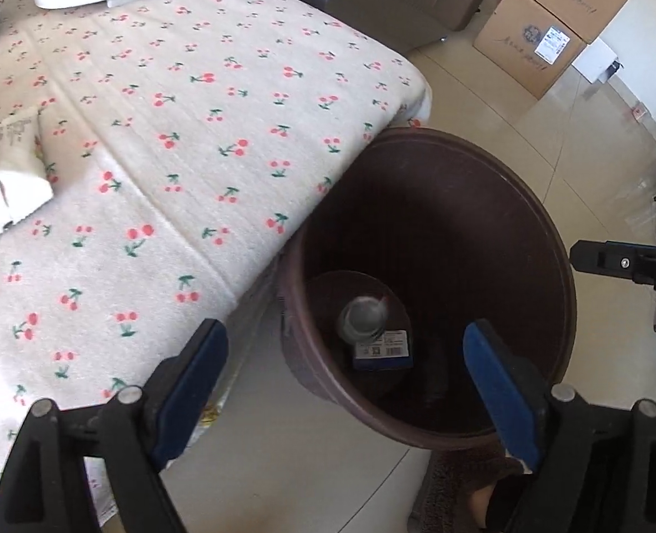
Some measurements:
1. Looking at this photo, what's the depth of the cherry-print cloth at (181,118)?
18.6 cm.
2. What is the direct line distance between the spot at pixel (269,271) and the cherry-print cloth at (181,118)?
11.1 cm.
3. Tell me which of the spot at pixel (296,511) and the dark brown trash bin at (553,240) sits nearer to the lens.
The dark brown trash bin at (553,240).
4. Is the spot at pixel (193,91) nearer to the point the photo was taken from than the spot at pixel (374,191)? Write 1 for yes and 0 for no.
1
5. quick q: the spot at pixel (168,91) under 40 cm from the cam? Write 1 for yes and 0 for no.
1
6. Work out whether the spot at pixel (269,271) or the spot at pixel (557,28) is the more distant one.
The spot at pixel (557,28).
7. Where along the depth axis is the spot at pixel (517,443), counting from the camera?
6.8 cm.
8. What distance is there between the spot at pixel (168,91) and the dark brown trash bin at (553,240)?
35.0 cm.
